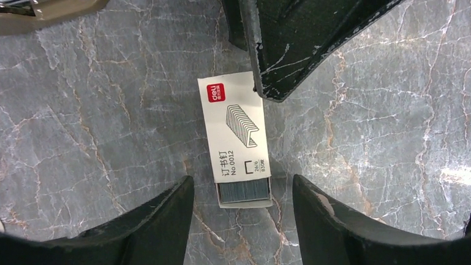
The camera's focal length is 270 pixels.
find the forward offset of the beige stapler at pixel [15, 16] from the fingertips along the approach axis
43 mm

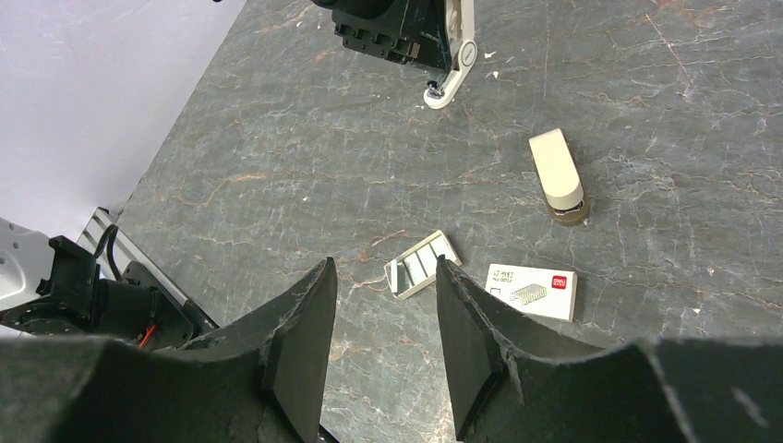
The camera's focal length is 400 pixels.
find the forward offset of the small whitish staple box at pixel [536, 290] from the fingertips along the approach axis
46 mm

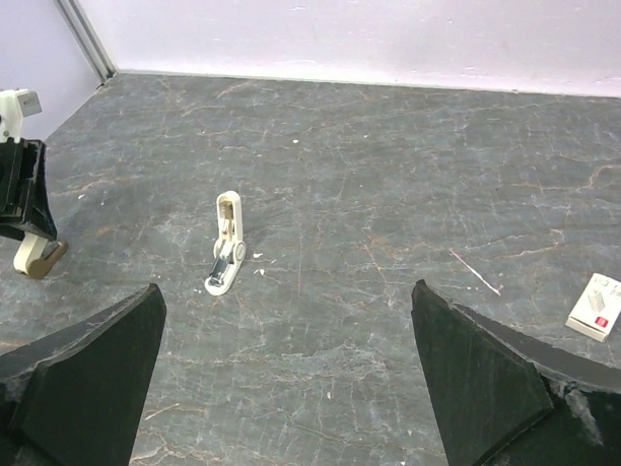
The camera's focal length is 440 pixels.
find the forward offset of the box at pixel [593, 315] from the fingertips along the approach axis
104 mm

